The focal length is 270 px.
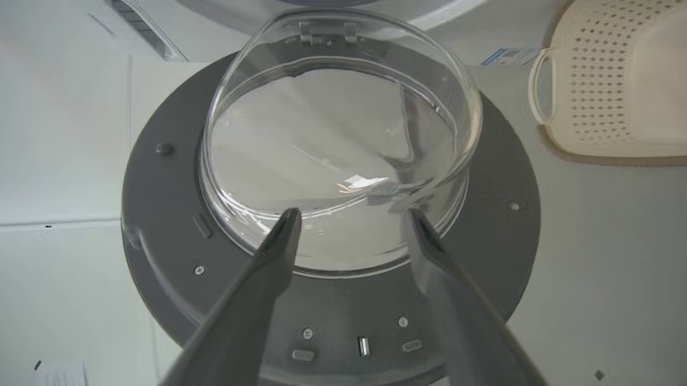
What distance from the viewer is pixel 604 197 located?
0.446 meters
